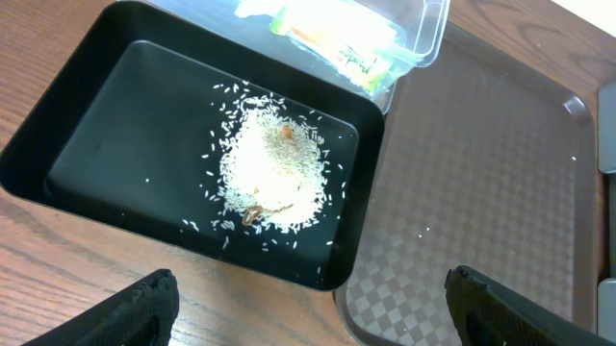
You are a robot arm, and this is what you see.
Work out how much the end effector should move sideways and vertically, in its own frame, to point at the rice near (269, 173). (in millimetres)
38 mm left, 58 mm down

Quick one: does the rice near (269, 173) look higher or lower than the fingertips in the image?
higher

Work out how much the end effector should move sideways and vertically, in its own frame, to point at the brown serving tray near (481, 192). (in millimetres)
203 mm right, 110 mm down

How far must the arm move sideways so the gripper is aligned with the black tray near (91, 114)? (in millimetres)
193 mm left

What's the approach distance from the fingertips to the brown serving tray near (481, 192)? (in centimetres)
about 25.1 cm

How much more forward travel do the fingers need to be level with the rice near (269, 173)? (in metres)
about 0.195 m

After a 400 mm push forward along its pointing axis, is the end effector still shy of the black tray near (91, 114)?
no

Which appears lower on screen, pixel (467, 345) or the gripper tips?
pixel (467, 345)

